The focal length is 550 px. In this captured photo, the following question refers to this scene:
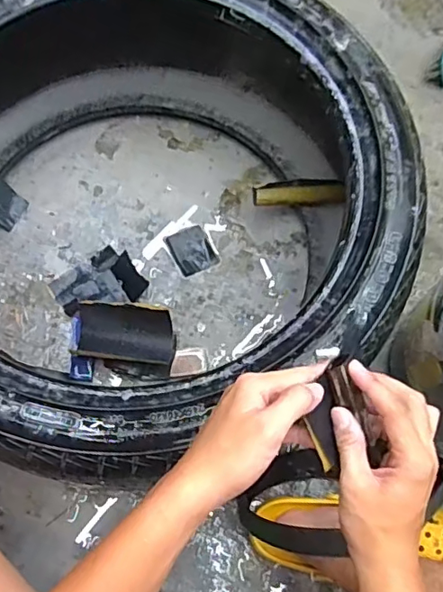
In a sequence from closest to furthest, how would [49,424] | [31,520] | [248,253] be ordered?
[49,424] → [31,520] → [248,253]

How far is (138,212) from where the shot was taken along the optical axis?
0.89 m

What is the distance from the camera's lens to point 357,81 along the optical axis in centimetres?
68.4

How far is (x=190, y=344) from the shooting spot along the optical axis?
2.638ft

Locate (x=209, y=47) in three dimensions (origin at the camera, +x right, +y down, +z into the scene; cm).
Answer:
(-2.3, -38.3, 91.5)

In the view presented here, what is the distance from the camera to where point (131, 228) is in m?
0.88

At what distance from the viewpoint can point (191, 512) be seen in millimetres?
336

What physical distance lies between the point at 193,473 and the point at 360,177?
1.391ft

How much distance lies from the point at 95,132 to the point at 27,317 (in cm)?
34.1

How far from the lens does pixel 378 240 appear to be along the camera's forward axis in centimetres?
60.2

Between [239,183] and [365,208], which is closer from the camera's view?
[365,208]

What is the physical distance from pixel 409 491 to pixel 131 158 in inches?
28.37

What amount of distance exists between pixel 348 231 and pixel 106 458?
353 mm

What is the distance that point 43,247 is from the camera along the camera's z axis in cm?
85.0

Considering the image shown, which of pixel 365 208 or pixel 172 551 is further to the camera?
pixel 365 208

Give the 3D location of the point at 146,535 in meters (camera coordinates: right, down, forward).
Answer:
(-0.047, 0.150, 0.326)

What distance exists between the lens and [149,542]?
1.067ft

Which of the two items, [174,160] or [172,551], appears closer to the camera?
[172,551]

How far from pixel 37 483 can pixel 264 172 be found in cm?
59.7

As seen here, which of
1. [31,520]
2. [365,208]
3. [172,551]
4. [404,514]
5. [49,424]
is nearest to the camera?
[172,551]

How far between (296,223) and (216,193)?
137 mm

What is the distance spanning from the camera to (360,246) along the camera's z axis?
1.992 ft

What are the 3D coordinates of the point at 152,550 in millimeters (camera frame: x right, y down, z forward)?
(-43, 159, 325)
